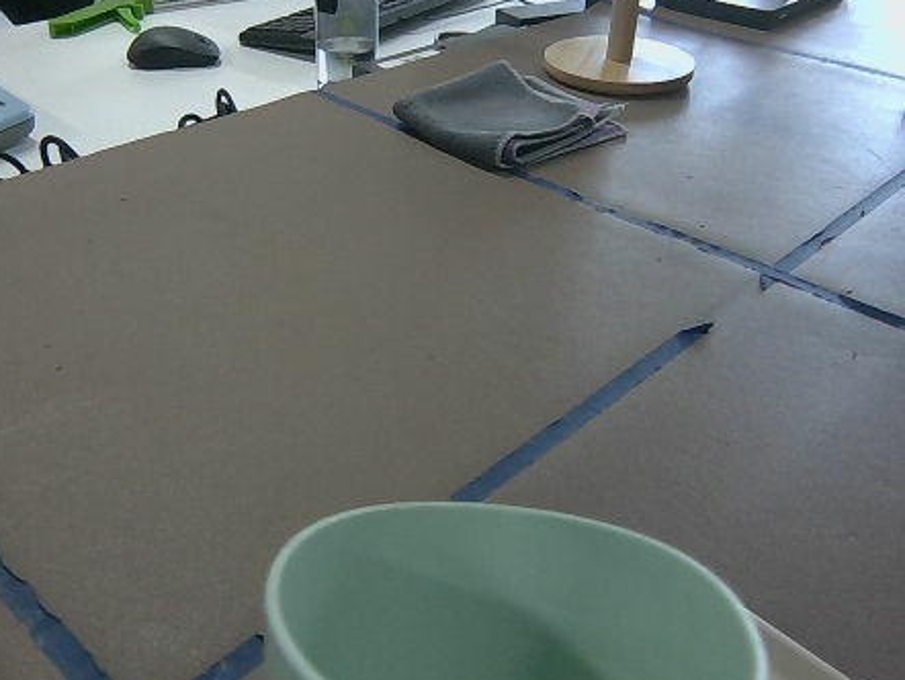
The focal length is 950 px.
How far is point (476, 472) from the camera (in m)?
0.38
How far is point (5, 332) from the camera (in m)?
0.46
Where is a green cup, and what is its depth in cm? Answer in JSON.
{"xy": [445, 629], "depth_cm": 17.6}
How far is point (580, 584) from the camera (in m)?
0.17
